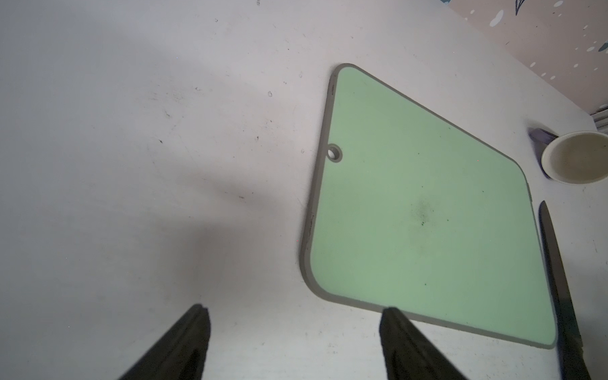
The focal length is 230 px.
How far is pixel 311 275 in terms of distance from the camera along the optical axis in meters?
0.172

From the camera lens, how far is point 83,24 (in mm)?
159

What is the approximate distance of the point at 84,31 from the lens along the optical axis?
0.518 ft

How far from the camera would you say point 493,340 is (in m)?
0.236

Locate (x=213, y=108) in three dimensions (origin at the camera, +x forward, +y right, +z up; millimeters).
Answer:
(182, -74, 62)

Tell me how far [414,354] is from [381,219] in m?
0.147

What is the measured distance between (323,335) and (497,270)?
0.224 metres

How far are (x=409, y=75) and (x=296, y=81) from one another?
0.589 ft

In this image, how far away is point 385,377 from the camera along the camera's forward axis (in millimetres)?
180

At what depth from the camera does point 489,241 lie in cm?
27.0

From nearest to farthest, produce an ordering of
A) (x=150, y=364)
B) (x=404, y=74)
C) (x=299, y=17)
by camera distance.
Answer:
(x=150, y=364), (x=299, y=17), (x=404, y=74)

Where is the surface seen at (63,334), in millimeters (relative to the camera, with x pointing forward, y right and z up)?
(115, -126, -70)

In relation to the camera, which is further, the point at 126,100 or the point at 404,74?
the point at 404,74

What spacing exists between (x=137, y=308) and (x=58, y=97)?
13.5cm

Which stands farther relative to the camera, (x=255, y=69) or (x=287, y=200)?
(x=255, y=69)

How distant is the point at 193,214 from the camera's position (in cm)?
15.5

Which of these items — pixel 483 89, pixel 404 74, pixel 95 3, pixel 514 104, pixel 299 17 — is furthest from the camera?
pixel 514 104

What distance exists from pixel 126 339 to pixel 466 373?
0.903ft

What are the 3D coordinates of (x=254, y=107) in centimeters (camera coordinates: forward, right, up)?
(19.8, -4.4, 6.8)

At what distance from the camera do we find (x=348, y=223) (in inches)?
7.76

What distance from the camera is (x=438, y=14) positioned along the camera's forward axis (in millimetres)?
411

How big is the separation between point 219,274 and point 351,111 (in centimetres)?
18.8
